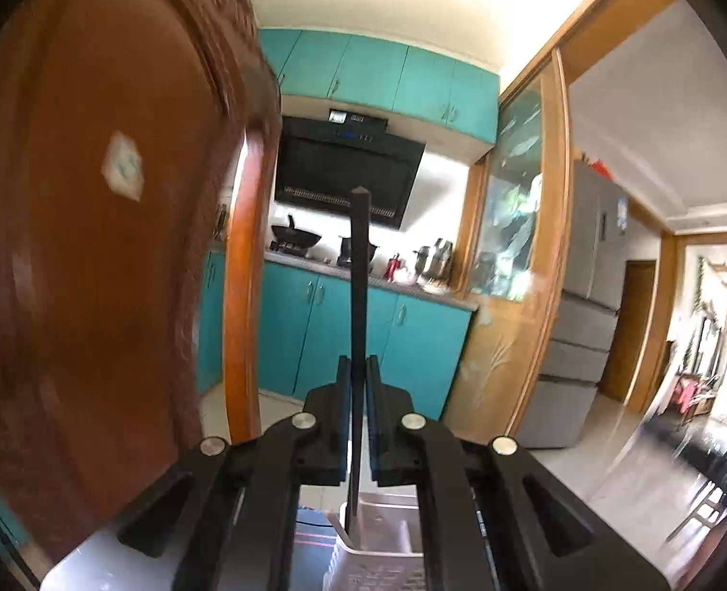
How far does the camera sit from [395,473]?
0.222 ft

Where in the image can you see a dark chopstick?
[359, 279]

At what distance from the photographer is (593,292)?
1.33 metres

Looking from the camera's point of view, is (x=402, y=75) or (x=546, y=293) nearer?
(x=546, y=293)

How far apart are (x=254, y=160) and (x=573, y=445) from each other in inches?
89.32

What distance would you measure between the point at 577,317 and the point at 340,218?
5.215ft

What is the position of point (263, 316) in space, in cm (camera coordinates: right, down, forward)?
(-51.9, 10.8, 147.3)

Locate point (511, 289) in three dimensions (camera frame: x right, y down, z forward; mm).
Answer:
(655, -23, 1191)

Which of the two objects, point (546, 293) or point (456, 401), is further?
point (456, 401)

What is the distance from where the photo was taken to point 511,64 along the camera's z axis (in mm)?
1288

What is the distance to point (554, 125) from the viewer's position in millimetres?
890

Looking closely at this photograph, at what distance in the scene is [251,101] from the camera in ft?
0.71

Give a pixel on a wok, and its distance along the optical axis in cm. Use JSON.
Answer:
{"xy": [294, 237], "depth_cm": 158.2}

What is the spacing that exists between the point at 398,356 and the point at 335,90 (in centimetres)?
159.5

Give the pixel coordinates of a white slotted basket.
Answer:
(382, 546)

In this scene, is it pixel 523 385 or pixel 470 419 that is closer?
pixel 523 385

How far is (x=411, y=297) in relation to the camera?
1483 mm

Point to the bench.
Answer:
(76, 575)

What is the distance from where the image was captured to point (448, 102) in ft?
4.88

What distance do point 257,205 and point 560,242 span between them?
1001 millimetres

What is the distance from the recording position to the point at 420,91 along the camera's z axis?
1478 millimetres

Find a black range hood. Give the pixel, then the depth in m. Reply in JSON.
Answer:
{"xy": [345, 169], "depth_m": 1.703}
